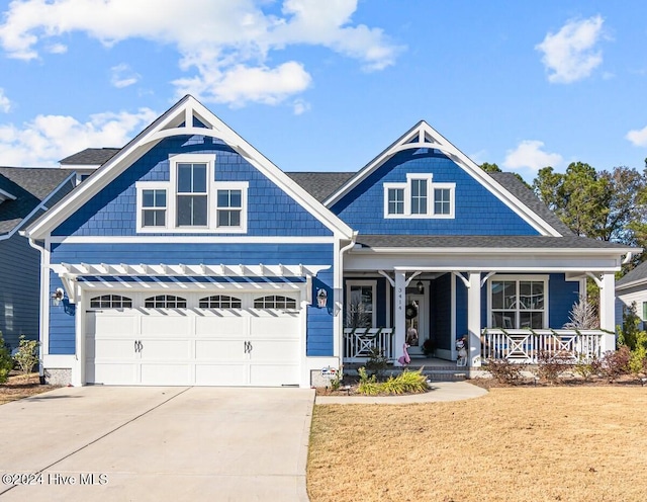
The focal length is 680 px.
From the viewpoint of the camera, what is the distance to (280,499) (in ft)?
22.1

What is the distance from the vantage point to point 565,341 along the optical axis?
1809 centimetres

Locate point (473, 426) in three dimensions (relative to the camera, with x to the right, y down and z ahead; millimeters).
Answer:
(2310, 2698, 10391)

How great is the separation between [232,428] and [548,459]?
4.65 meters

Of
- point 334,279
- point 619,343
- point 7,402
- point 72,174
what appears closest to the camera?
point 7,402

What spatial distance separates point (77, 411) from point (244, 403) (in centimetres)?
301

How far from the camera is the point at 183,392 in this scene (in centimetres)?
1441

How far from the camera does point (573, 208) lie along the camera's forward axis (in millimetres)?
42906

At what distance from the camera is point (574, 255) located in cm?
1709

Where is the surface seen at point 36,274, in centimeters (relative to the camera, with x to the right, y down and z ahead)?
(-956, 79, 2253)

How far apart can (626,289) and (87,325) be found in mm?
25803

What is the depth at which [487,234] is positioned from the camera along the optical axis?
19453 mm

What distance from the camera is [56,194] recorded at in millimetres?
22516

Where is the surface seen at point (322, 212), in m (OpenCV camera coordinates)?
(-0.01, -0.89, 15.37)

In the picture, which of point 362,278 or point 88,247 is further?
point 362,278

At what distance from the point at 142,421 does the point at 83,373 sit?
5.17m

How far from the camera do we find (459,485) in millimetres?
7141

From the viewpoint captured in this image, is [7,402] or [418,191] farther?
[418,191]

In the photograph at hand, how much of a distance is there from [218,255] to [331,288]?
2674mm

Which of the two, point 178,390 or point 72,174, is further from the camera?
point 72,174

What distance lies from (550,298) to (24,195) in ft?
54.8

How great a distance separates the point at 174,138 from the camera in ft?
51.2

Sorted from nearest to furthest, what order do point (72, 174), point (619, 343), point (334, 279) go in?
point (334, 279)
point (619, 343)
point (72, 174)
